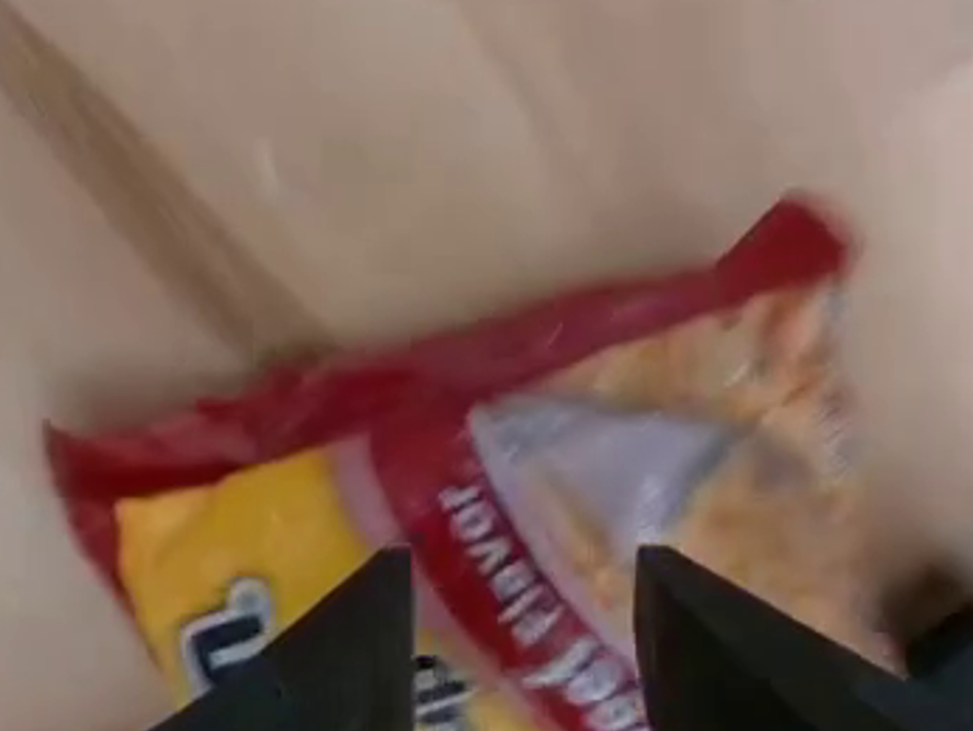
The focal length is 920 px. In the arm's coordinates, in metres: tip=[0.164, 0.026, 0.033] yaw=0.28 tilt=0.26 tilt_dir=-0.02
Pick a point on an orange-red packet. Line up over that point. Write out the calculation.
Orange-red packet: at (527, 589)
Where the gripper would land: (512, 536)
Gap right in the picture ≈ 0.001 m
Gap up in the picture ≈ -0.007 m
Picture right, in the arm's axes = (cos(yaw), sin(yaw)) = (cos(0.28), sin(0.28)) = (0.961, 0.276)
Picture up, in the arm's axes = (-sin(yaw), cos(yaw)) = (-0.276, 0.961)
Move = gap right × picture right + gap up × picture up = 0.001 × (0.961, 0.276) + (-0.007) × (-0.276, 0.961) = (0.003, -0.006) m
Goal = tip + move = (0.164, 0.026) + (0.003, -0.006) = (0.167, 0.020) m
Length of the move = √(0.003² + (-0.006)²) = 0.007 m
Lined up to begin with (within 0.02 m)? 0.007 < 0.02, so yes
